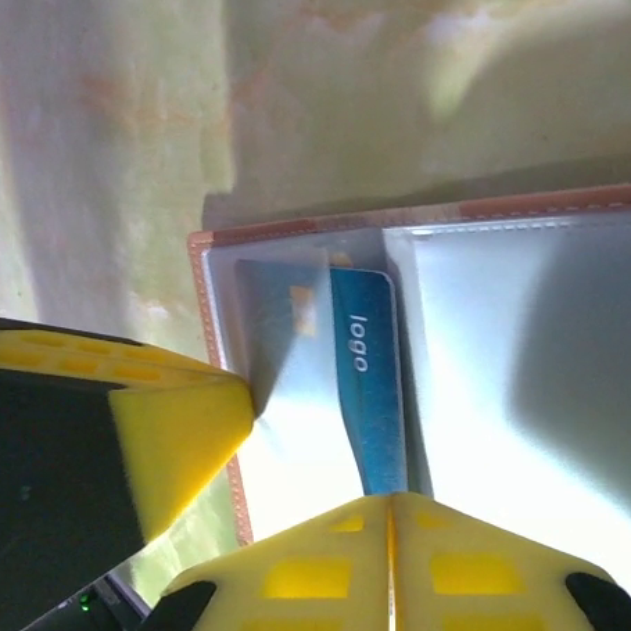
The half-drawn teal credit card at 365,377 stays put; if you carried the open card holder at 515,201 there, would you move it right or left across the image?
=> Left
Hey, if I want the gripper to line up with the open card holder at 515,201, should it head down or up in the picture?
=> Up
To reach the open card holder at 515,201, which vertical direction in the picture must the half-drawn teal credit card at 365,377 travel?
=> Up
